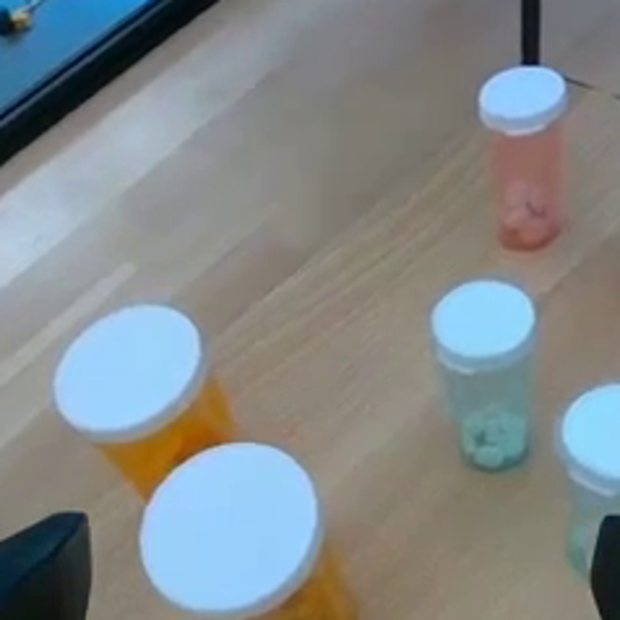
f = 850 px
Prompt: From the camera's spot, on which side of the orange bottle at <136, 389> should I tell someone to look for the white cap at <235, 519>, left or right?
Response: right

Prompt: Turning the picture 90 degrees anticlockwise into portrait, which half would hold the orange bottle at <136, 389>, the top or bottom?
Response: bottom

